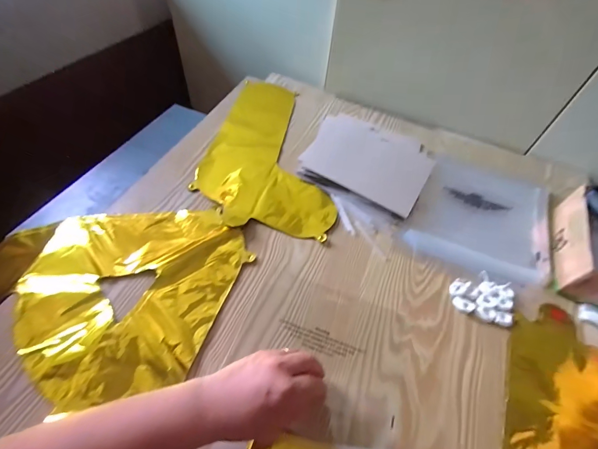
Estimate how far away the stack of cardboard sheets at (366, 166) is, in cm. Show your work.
Edges: (316, 135), (423, 187)
Actual size: about 21.8 cm
Size in pixels = sqrt((423 - 316)^2 + (187 - 135)^2) = 119 px
Focal length: about 310 px
Depth = focal length * actual size / size in pixels = 310 * 21.8 / 119 = 56.8 cm
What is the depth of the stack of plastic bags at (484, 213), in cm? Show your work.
Edges: (400, 224), (550, 271)
Actual size: about 26.9 cm
Size in pixels = sqrt((550 - 400)^2 + (271 - 224)^2) = 157 px
Depth = focal length * actual size / size in pixels = 310 * 26.9 / 157 = 53.1 cm
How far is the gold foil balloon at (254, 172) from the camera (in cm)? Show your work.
Edges: (271, 83), (272, 228)
Actual size: about 27.6 cm
Size in pixels = sqrt((272 - 271)^2 + (228 - 83)^2) = 145 px
Depth = focal length * actual size / size in pixels = 310 * 27.6 / 145 = 59.0 cm
